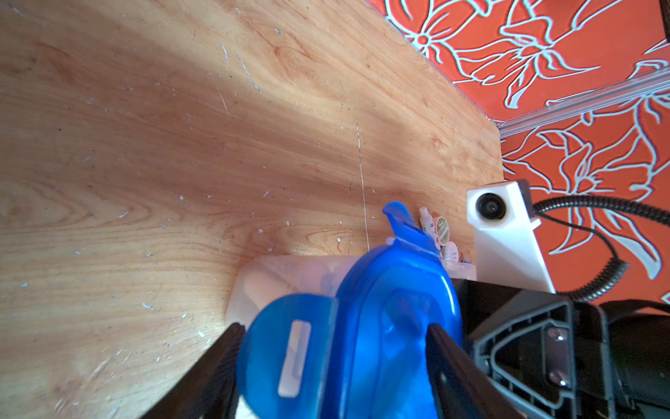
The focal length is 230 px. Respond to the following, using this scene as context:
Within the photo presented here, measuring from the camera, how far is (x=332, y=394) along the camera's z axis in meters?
0.074

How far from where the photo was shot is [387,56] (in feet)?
1.168

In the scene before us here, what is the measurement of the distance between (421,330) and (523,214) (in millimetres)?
121

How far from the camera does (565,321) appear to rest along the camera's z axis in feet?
0.415

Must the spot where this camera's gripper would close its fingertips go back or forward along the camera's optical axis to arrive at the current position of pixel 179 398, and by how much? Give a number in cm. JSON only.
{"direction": "back", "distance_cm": 3.4}

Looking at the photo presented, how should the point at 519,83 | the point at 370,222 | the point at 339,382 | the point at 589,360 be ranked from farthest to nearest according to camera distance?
the point at 519,83, the point at 370,222, the point at 589,360, the point at 339,382

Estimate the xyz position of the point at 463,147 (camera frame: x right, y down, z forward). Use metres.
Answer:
(0.258, -0.106, 0.487)

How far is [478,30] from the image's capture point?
1.413 feet

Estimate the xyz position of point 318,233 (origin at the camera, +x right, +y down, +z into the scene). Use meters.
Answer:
(-0.020, 0.029, 0.240)

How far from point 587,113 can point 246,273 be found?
2.864 feet

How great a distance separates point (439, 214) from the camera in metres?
0.396

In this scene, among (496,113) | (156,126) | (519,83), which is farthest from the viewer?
(496,113)

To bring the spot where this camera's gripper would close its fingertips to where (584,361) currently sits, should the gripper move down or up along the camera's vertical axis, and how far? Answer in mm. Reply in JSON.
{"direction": "down", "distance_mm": 34}

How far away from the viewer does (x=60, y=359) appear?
12.6 cm

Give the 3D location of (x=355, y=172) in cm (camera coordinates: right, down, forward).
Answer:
(2.0, -3.4, 28.2)

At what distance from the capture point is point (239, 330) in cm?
9.0

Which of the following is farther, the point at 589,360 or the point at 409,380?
the point at 589,360

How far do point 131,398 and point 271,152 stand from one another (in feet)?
0.601

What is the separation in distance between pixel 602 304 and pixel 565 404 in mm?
64

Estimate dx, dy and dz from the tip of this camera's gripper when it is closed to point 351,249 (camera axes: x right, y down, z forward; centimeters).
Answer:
(1.4, -0.1, 16.9)

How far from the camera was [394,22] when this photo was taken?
41.1cm

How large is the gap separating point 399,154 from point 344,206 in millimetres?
134

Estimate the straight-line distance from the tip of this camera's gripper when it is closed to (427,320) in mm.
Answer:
41

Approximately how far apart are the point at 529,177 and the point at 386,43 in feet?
1.959

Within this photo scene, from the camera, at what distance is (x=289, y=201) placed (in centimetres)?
22.3

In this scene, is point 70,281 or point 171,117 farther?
point 171,117

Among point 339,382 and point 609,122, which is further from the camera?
point 609,122
